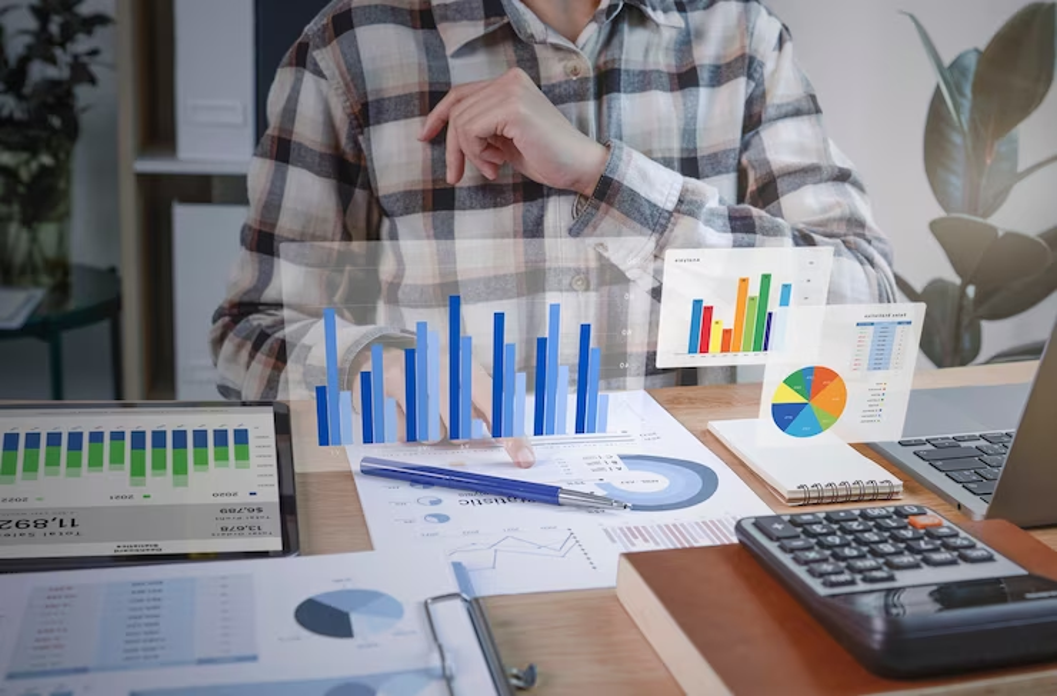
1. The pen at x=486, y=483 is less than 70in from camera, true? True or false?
true
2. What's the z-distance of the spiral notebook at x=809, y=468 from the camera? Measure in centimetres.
87.6cm
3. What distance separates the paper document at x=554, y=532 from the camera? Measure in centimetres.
79.1cm
